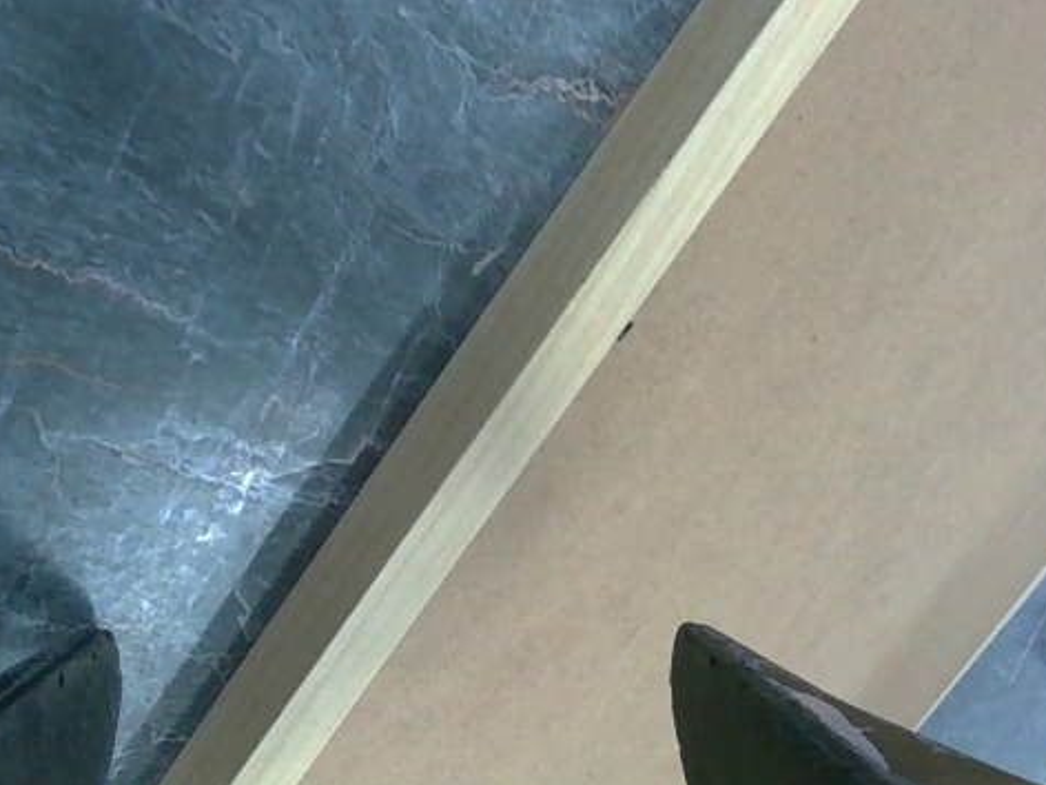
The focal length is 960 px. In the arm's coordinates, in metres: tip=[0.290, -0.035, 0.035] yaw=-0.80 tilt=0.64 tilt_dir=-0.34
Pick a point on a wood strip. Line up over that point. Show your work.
Wood strip: at (493, 426)
Where the gripper would land: (302, 561)
Offset right in the image ~ 0.030 m
Offset up in the image ~ 0.022 m
Image right, in the arm's axes = (cos(yaw), sin(yaw)) = (cos(-0.80), sin(-0.80)) = (0.697, -0.717)
Image up, in the arm's axes = (-sin(yaw), cos(yaw)) = (0.717, 0.697)
Move = offset right * image right + offset up * image up = 0.030 * (0.697, -0.717) + 0.022 * (0.717, 0.697) = (0.037, -0.006) m
Target = tip + move = (0.290, -0.035) + (0.037, -0.006) = (0.327, -0.041) m
Distance to move = sqrt(0.037**2 + (-0.006)**2) = 0.037 m
Lined up already (within 0.02 m)? 0.037 >= 0.02, so no
